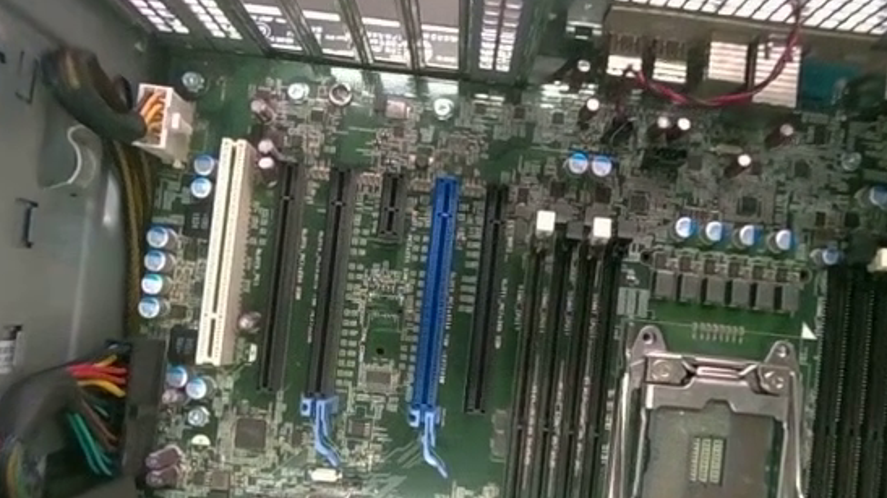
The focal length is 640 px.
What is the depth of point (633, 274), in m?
0.258
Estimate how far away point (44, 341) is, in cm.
20.6
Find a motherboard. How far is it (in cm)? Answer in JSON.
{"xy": [449, 307], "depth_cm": 25.5}
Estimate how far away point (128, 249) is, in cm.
24.6
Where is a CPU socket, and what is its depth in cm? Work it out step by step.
Location: (706, 437)
Edges: (609, 452), (800, 466)
Span in pixels = sqrt((800 - 609)**2 + (466 - 452)**2) = 192 px
Real span ~ 7.9 cm
Depth = focal length * real span / span in pixels = 640 * 7.9 / 192 = 26.3 cm
